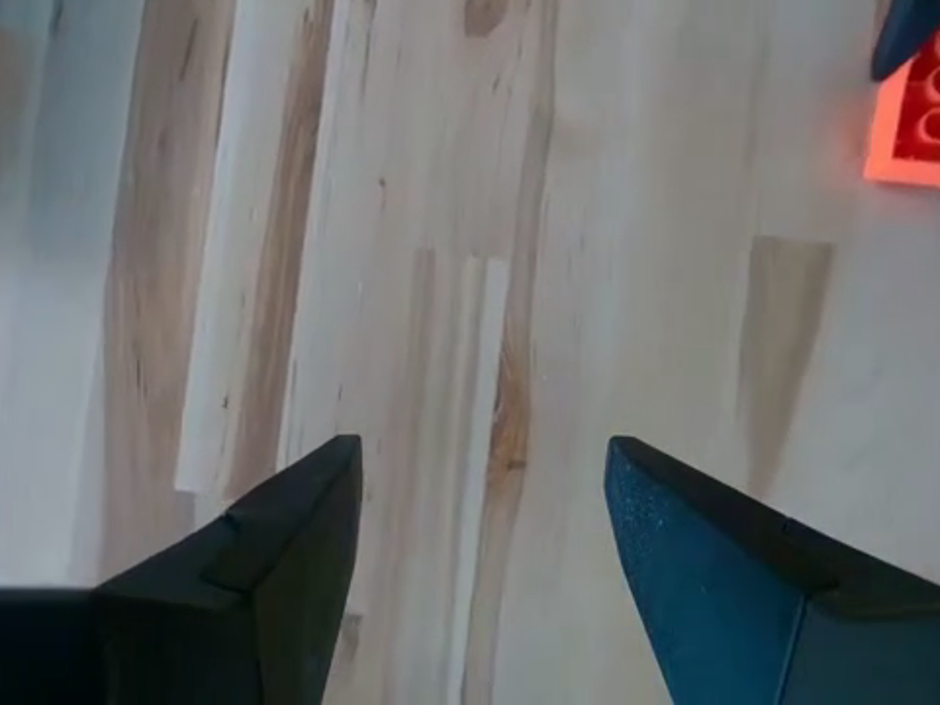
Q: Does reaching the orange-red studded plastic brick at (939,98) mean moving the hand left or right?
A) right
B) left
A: A
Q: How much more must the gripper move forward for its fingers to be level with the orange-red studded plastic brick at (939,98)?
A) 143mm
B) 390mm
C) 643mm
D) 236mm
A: A
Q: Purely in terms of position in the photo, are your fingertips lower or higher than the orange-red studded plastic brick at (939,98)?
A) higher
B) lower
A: B
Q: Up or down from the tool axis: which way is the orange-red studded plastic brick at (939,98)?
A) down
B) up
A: B
